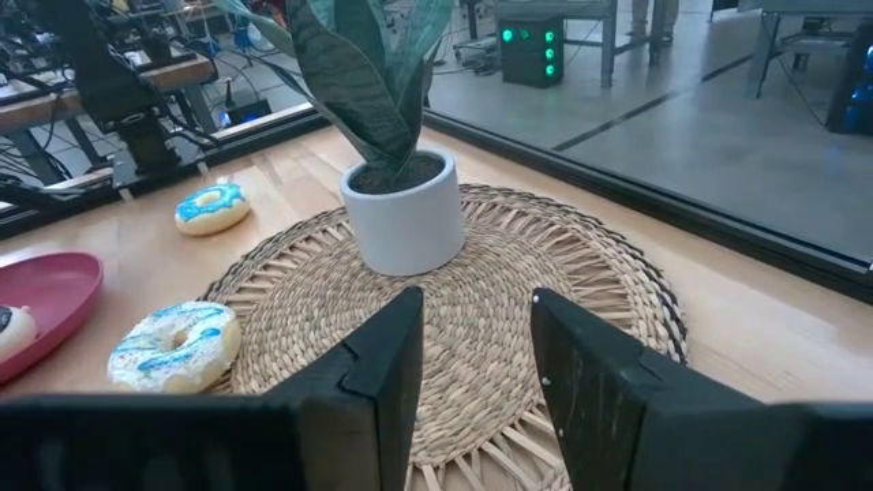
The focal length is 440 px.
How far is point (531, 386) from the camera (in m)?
0.259
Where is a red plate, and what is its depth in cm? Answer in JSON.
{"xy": [49, 284], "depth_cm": 44.2}
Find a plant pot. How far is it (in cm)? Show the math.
Location: (407, 222)
Edges: (351, 227), (459, 203)
Span in the image = √((459 − 351)² + (227 − 203)²) = 111 px
Real span ≈ 9.1 cm
Distance = focal length × real span ÷ span in the image = 440 × 9.1 ÷ 111 = 36.1 cm
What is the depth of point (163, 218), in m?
0.558
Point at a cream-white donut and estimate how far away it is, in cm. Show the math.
Location: (173, 355)
Edges: (117, 347), (239, 347)
Span in the image = 239 − 117 = 122 px
Real span ≈ 8.1 cm
Distance = focal length × real span ÷ span in the image = 440 × 8.1 ÷ 122 = 29.2 cm
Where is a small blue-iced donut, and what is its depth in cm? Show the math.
Location: (213, 209)
Edges: (177, 226), (243, 193)
Span in the image = √((243 − 177)² + (226 − 193)²) = 74 px
Real span ≈ 7.9 cm
Distance = focal length × real span ÷ span in the image = 440 × 7.9 ÷ 74 = 47.0 cm
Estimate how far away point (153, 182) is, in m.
0.640
